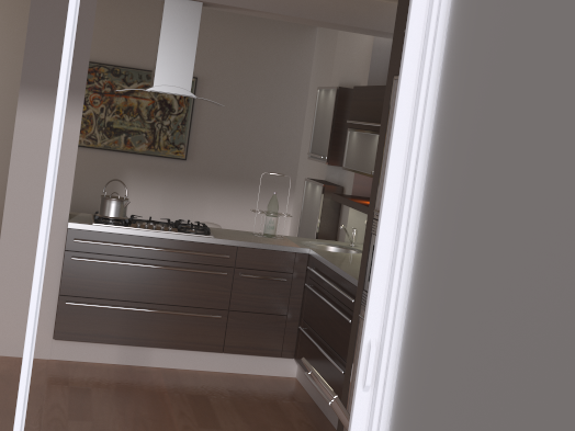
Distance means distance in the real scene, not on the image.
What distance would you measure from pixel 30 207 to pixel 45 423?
5.24 ft

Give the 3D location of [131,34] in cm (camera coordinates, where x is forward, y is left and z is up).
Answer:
(908, 147, 170)

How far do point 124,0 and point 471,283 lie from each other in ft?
21.7

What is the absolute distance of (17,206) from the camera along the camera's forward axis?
6202 millimetres

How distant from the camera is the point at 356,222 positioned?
23.7 ft

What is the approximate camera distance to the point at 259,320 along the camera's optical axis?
6550mm

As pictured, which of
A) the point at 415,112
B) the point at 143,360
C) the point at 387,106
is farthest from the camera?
the point at 143,360

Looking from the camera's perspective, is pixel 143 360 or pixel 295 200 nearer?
pixel 143 360

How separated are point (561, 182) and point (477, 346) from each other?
61 cm

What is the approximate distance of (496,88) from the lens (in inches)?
123

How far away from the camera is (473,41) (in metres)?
3.08

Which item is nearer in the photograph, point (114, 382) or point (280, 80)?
point (114, 382)

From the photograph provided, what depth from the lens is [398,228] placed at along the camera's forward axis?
3.15 m

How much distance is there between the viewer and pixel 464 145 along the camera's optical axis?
10.2ft

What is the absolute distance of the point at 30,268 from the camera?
6.26 meters

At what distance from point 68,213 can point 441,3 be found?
3.80 metres

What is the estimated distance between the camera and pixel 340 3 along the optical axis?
648 centimetres

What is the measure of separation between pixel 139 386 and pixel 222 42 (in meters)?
4.22

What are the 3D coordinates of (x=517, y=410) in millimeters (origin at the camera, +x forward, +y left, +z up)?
(3276, -769, -652)

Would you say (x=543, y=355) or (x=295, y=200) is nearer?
(x=543, y=355)

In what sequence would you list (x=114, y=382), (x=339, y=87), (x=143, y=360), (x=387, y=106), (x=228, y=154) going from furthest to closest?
1. (x=228, y=154)
2. (x=339, y=87)
3. (x=143, y=360)
4. (x=114, y=382)
5. (x=387, y=106)

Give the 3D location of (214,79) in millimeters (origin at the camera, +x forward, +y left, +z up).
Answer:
(9297, 699, 1306)

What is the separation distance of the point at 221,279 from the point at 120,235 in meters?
0.72
